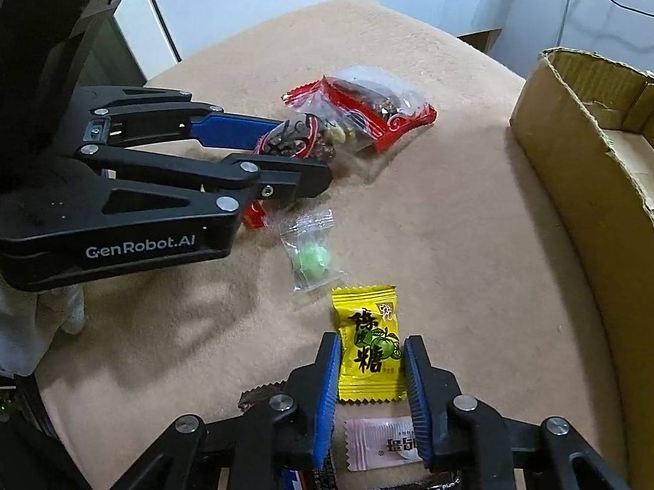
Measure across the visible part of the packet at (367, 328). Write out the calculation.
Physical size ≈ 4.6 cm
Opposite edges: (365, 287), (372, 400)
Size in the image = √((372 - 365)² + (400 - 287)²) = 113 px
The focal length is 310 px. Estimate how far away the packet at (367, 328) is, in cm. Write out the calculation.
Distance = focal length × physical size / size in the image = 310 × 4.6 / 113 = 12.6 cm
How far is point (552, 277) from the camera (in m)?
0.14
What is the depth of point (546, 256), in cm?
14.0
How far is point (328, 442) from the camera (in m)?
0.07
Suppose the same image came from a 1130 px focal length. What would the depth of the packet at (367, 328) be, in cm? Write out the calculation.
Distance = focal length × physical size / size in the image = 1130 × 4.6 / 113 = 46.0 cm
